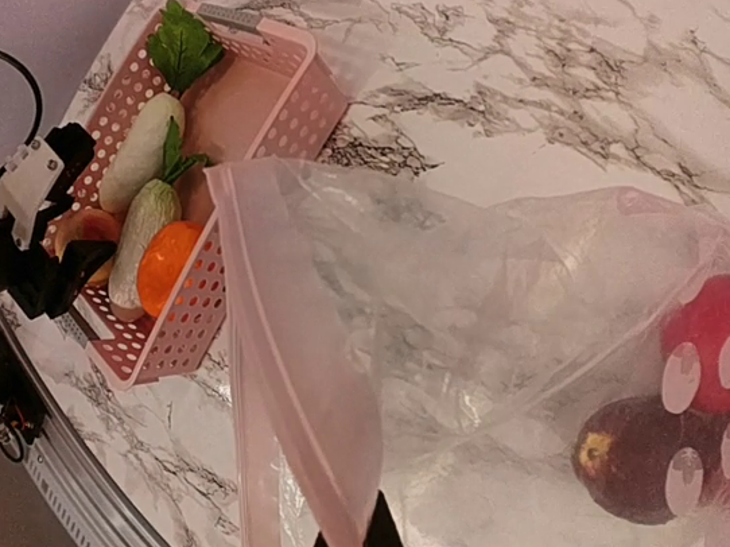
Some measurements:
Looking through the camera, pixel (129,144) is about 38.1 centimeters away.
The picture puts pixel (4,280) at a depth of 26.9 centimeters.
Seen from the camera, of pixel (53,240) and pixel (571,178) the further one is pixel (53,240).
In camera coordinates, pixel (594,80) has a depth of 29.8 centimeters.
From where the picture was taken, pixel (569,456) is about 28.1 centimeters away.
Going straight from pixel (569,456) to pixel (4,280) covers 42.2 centimeters.
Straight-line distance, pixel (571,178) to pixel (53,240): 46.5 centimeters.
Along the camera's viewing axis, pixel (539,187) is 30.4 centimeters out.
